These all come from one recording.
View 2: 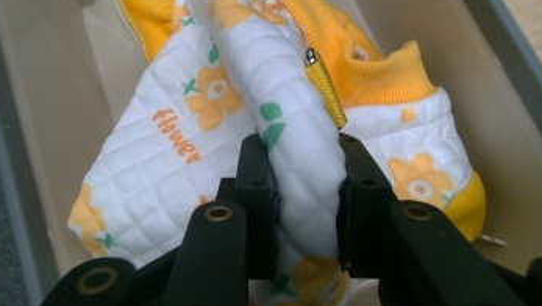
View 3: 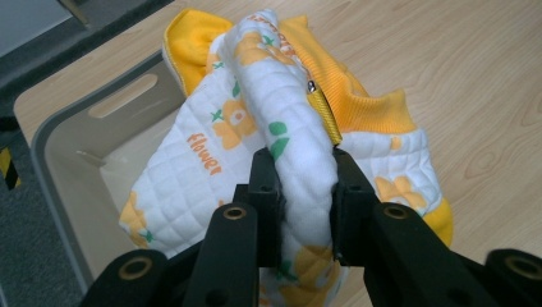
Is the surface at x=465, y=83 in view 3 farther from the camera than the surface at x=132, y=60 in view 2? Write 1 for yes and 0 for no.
1
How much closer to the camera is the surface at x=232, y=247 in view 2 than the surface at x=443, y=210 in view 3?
6.2 cm.
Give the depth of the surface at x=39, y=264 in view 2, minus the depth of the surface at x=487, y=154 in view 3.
-19.6 cm.
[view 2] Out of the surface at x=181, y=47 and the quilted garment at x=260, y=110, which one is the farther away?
The surface at x=181, y=47.
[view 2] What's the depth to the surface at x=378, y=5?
~19.6 cm.
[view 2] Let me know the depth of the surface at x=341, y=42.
~13.5 cm.
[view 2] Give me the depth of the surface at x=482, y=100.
~14.7 cm.
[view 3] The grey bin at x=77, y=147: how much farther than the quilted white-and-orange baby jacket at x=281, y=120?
~22.4 cm.
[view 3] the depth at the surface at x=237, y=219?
~6.9 cm.
